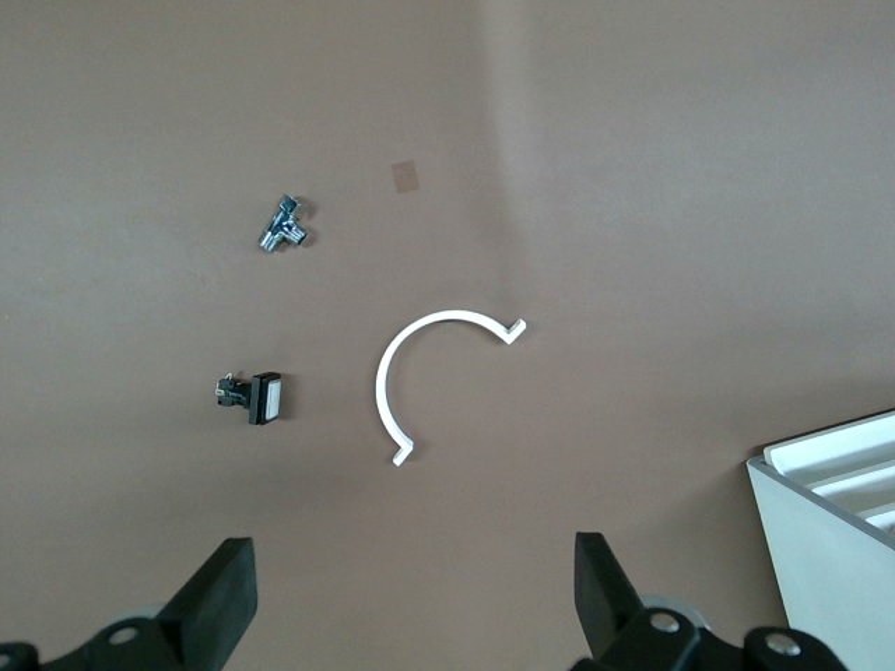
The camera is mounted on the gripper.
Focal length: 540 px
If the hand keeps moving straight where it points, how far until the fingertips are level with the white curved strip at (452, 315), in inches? 16.0 inches
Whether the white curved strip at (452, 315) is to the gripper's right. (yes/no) yes
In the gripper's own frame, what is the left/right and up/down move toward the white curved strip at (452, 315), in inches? 0.4 inches to the right and 2.1 inches up
